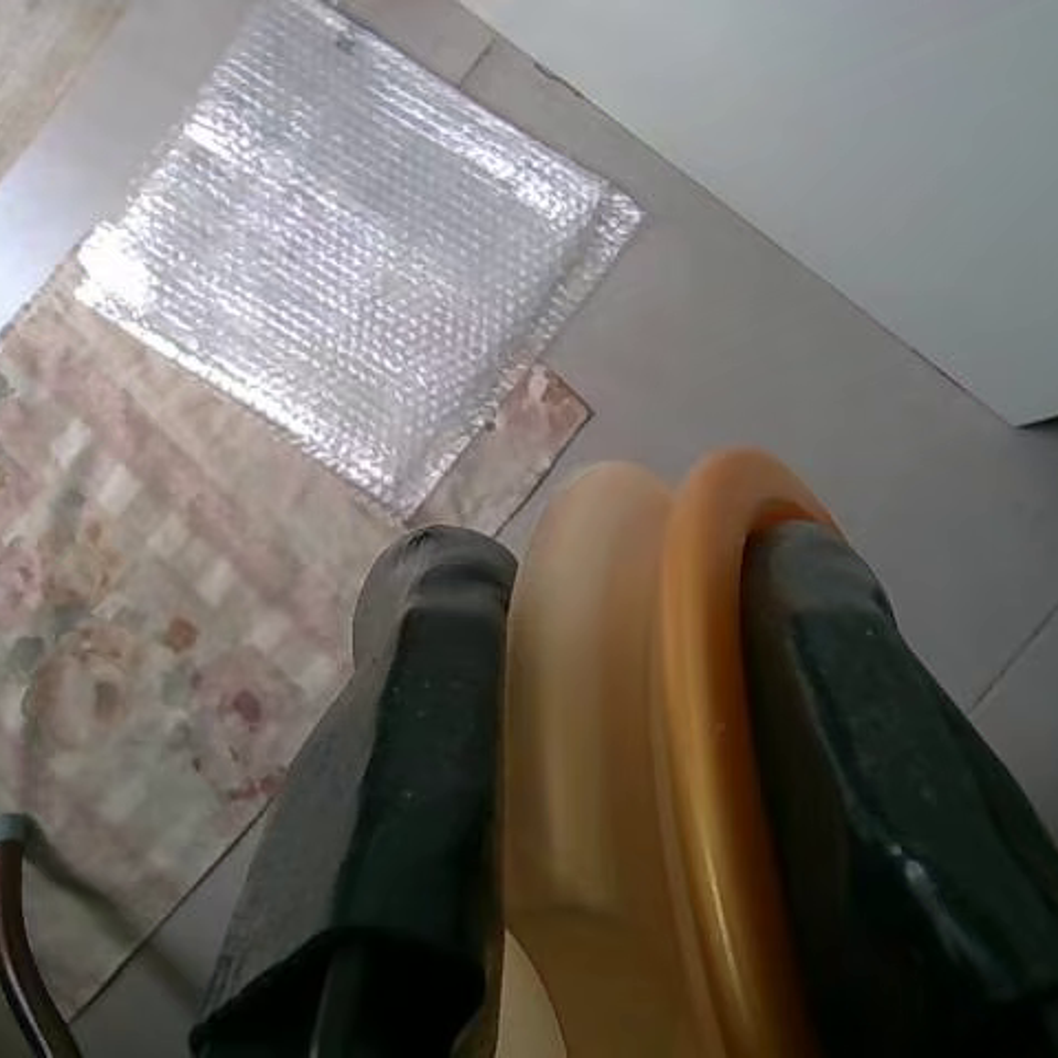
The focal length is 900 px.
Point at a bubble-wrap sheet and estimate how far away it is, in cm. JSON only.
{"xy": [362, 245], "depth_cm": 66.7}
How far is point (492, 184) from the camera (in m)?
0.660
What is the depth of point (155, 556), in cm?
69.1
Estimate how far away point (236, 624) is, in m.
0.687
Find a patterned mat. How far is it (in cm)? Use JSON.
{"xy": [42, 598], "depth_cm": 69.9}
